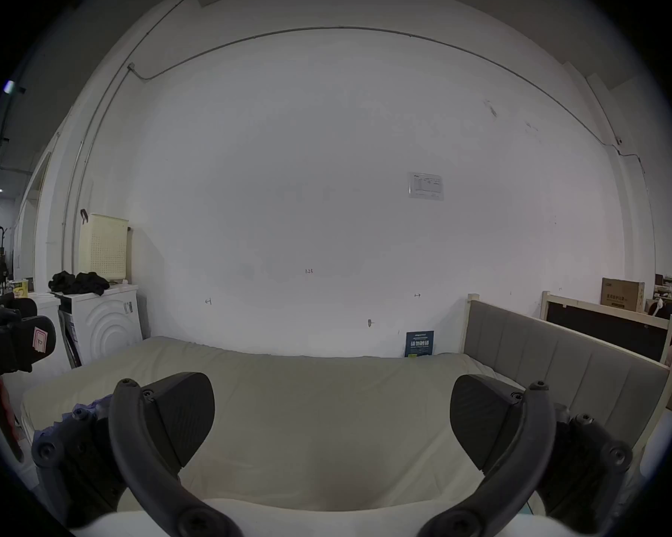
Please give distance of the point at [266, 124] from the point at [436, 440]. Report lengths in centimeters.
173.2 centimeters

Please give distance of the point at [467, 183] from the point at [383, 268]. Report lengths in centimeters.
80.0 centimeters

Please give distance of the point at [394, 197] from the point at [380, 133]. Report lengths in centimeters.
42.4 centimeters

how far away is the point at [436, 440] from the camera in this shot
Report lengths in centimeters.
43.0 centimeters

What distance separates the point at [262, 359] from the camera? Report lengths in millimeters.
1000 millimeters

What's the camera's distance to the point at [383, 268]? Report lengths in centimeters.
113.7 centimeters

